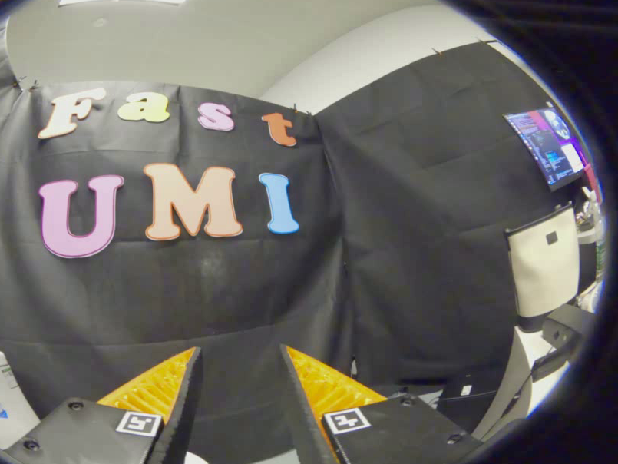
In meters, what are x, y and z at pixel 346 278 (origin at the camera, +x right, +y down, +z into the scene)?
(0.175, 0.232, 1.104)

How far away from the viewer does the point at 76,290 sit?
1.444 ft

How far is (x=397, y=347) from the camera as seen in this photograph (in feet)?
3.019

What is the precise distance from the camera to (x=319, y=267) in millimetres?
1023

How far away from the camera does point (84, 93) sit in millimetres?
555

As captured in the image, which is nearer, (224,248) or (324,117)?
(224,248)

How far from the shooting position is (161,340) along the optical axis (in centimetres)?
54.6

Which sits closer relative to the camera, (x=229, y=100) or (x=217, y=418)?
(x=217, y=418)

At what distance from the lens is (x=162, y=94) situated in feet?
2.664

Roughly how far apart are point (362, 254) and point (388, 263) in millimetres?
131

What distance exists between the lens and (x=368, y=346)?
39.00 inches

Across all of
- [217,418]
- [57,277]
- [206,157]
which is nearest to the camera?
[57,277]

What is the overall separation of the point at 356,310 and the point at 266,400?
1.896 ft

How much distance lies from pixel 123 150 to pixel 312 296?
93.4 centimetres

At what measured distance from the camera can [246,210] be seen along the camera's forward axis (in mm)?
867

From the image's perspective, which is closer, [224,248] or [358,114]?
[224,248]

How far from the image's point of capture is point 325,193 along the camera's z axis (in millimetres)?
1194

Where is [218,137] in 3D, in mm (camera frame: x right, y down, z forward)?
(-343, -451, 915)

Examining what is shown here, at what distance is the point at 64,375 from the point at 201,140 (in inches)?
41.00

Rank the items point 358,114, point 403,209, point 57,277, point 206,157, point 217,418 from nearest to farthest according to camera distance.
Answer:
point 57,277 → point 217,418 → point 206,157 → point 403,209 → point 358,114

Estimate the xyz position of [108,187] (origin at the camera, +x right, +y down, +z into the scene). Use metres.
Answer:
(-0.592, -0.178, 0.577)

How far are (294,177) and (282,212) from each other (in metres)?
0.235

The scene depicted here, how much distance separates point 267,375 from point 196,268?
0.477 metres
